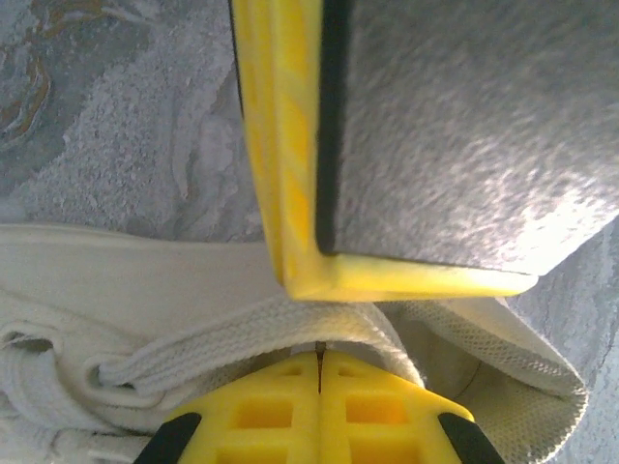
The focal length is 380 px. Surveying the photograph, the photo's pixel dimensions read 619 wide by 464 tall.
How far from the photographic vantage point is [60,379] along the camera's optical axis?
0.09 meters

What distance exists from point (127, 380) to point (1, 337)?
4.5 cm

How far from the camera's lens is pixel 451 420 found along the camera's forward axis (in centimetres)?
6.0

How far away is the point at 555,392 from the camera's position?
0.09 meters

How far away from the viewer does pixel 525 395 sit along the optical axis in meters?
0.09

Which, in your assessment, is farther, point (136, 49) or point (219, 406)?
point (136, 49)

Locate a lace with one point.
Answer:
(242,343)

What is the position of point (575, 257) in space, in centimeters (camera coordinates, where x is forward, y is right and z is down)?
(18.0, 12.5, 1.2)

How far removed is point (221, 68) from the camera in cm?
16.9

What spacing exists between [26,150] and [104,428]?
0.440ft

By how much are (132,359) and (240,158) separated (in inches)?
4.04

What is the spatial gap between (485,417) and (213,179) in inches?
5.29

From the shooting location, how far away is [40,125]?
0.16m

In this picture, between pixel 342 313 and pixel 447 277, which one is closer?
pixel 447 277

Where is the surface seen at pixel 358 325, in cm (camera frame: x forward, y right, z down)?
(7.4, 0.9, 1.8)

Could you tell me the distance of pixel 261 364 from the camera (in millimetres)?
84

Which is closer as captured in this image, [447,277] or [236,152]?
[447,277]

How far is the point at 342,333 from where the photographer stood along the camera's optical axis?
0.07 meters
